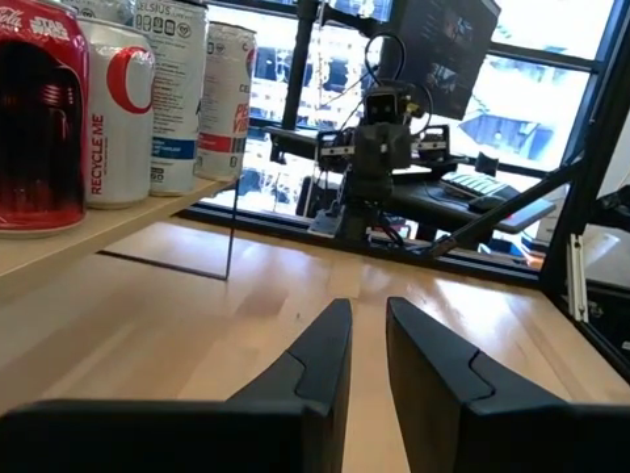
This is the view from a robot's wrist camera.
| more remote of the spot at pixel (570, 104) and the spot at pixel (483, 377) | The spot at pixel (570, 104) |
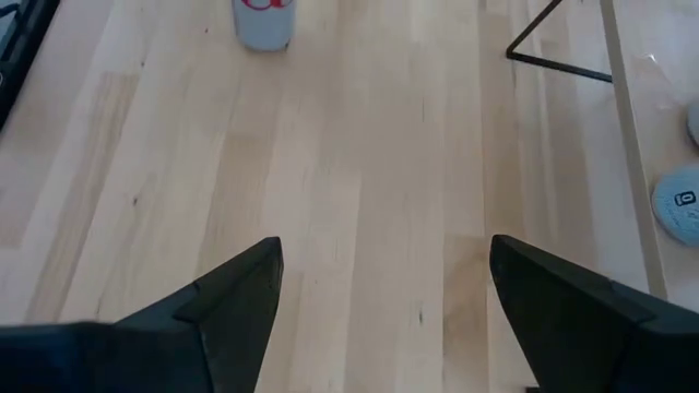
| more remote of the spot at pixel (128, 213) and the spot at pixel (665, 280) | The spot at pixel (128, 213) |
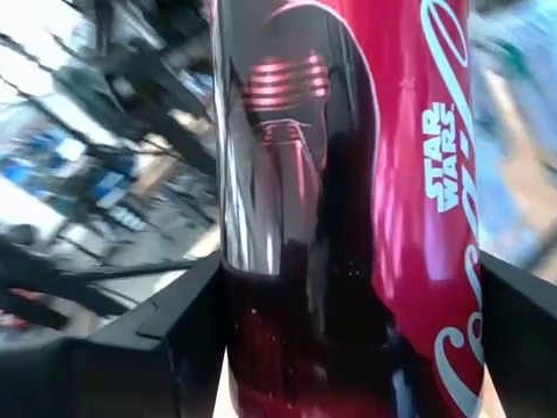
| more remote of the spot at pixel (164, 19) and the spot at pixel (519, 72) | The spot at pixel (164, 19) |
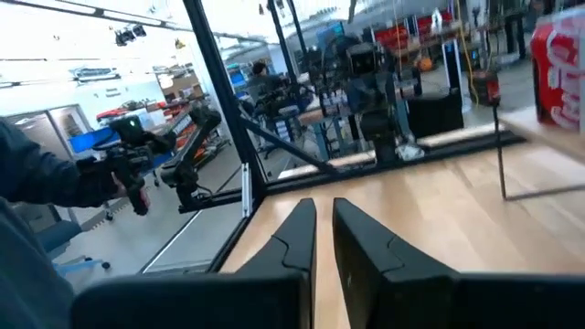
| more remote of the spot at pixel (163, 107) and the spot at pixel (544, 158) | The spot at pixel (163, 107) |
